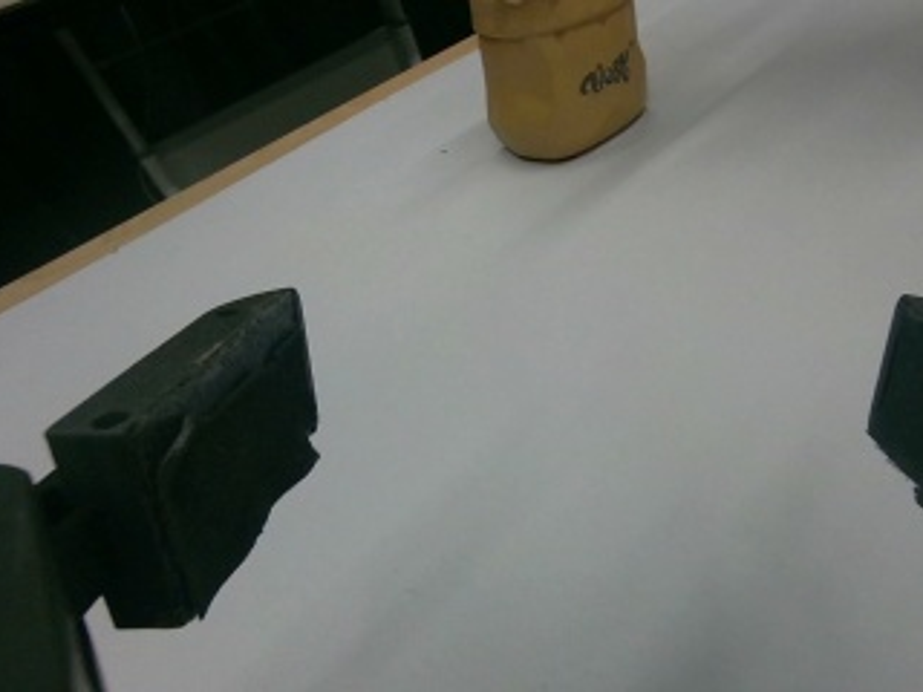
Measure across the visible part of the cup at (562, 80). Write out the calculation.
Physical size ~ 8.1 cm
Opposite edges: (486, 80), (647, 80)
Apparent size = 647 - 486 = 161 px
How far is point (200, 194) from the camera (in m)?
0.443
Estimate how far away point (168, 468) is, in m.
0.067
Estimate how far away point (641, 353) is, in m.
0.201
